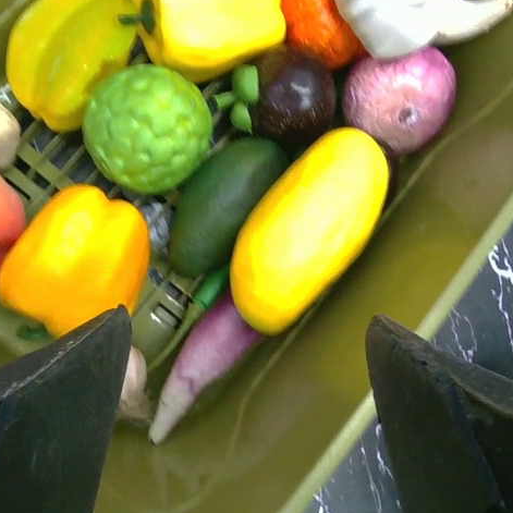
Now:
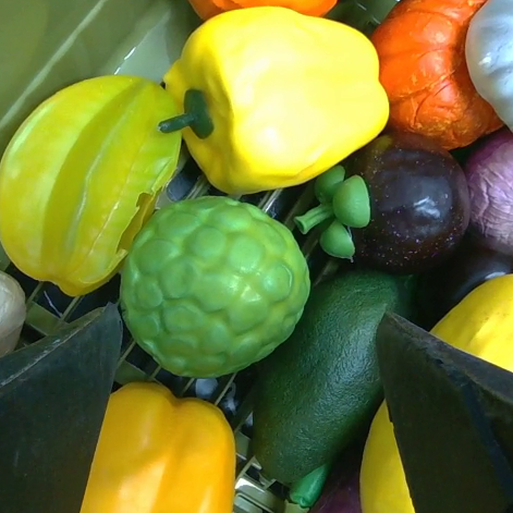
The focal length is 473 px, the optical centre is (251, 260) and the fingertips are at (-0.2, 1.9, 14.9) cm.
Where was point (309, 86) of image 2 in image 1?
out of view
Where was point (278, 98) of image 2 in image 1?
[194, 0]
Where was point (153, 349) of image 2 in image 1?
[97, 155]
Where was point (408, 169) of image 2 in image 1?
[288, 62]
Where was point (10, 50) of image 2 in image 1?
out of view
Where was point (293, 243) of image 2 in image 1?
[203, 101]
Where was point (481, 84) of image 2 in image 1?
[341, 7]
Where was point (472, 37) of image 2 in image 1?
out of view
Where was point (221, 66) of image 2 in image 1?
out of view
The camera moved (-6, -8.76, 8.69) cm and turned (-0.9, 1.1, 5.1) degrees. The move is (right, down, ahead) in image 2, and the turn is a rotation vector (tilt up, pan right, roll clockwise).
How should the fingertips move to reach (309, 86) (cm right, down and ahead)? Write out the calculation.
Match in image 1: out of view, so can't triangulate
Depth ≈ 18.4 cm
Right of the camera = (x - centre x) · depth / focal length = (309 - 251) · 18.4 / 473 = 2.3 cm
Down from the camera = (y - centre y) · depth / focal length = (86 - 260) · 18.4 / 473 = -6.8 cm
From the fingertips = (right, down, depth) - fingertips = (2.3, -6.8, 18.4) - (-0.2, 1.9, 14.9) = (2.5, -8.7, 3.5) cm
Is that point where the fingertips would close? no
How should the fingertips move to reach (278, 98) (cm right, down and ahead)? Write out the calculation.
Match in image 1: (194, 0)
Lens distortion: small
Without the rotation = (194, 0) rotated by (0.9, -1.1, -5.1) degrees = (161, -4)
Parallax in x = 161 - 278 = -117 px
Pixels from centre = 161 - 251 = -90 px
Depth = (focal length · move right - pixels from centre · move ahead) / parallax = (473 · (-6) - (-90) · 8.69) / (-117) = (-2838 - (-782.1)) / (-117) = -2055.9 / (-117) = 17.6 cm
Right of the camera = (x - centre x) · depth / focal length = (278 - 251) · 17.6 / 473 = 1.0 cm
Down from the camera = (y - centre y) · depth / focal length = (98 - 260) · 17.6 / 473 = -6.0 cm
From the fingertips = (right, down, depth) - fingertips = (1.0, -6.0, 17.6) - (-0.2, 1.9, 14.9) = (1.2, -7.9, 2.7) cm
Is that point where the fingertips would close? no
